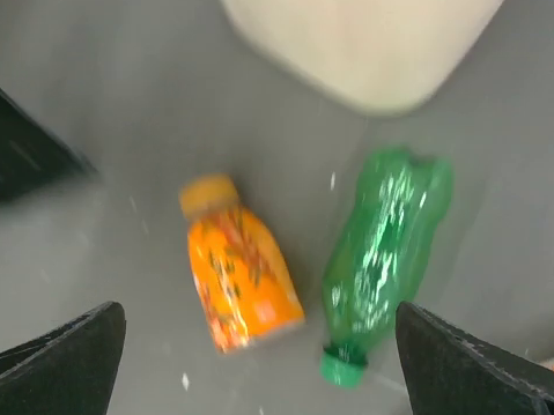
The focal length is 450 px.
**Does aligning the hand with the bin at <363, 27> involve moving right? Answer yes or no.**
Yes.

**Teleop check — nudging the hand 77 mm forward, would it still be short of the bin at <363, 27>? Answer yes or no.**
Yes.

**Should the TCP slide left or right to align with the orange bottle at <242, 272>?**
Left, no doubt.

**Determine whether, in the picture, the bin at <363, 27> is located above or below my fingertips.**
The bin at <363, 27> appears above the fingertips in the picture.

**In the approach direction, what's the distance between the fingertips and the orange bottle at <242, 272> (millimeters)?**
89 mm ahead.

